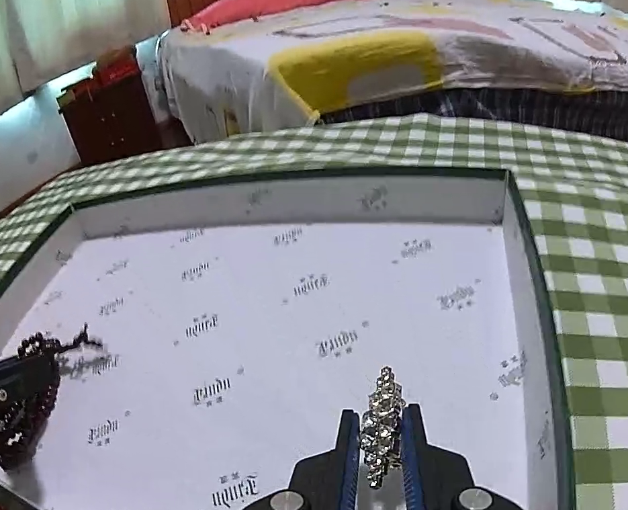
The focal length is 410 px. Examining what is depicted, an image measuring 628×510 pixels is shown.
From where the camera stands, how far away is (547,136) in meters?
0.358

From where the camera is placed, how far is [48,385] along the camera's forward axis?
18.3cm

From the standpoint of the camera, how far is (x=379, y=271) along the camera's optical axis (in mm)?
207

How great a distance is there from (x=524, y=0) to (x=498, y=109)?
126.4 centimetres

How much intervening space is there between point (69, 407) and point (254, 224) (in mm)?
158

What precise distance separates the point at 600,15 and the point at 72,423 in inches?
66.11

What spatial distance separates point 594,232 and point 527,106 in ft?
1.529

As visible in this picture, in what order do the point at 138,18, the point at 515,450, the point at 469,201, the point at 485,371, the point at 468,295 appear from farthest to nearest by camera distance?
the point at 138,18 > the point at 469,201 > the point at 468,295 > the point at 485,371 > the point at 515,450

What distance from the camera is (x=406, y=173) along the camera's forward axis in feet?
0.733

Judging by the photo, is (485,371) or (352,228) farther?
(352,228)

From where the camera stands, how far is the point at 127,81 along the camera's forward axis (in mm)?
1809

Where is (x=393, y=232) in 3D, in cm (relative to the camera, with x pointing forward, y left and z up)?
(23.1, -4.4, 1.3)

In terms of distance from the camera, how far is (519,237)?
0.175m

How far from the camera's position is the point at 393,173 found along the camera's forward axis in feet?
0.741

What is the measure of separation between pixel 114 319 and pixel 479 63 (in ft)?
1.777

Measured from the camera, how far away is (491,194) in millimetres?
213

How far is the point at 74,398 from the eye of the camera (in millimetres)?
181

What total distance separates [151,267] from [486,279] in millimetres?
202

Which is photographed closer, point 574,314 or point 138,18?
point 574,314

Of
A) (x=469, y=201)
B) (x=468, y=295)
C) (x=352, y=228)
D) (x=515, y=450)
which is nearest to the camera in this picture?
(x=515, y=450)

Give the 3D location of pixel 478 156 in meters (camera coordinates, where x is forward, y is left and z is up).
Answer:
(0.341, -0.143, 0.092)

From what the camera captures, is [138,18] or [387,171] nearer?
[387,171]

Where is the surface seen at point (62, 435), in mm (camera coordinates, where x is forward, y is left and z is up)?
(163, 129, -81)
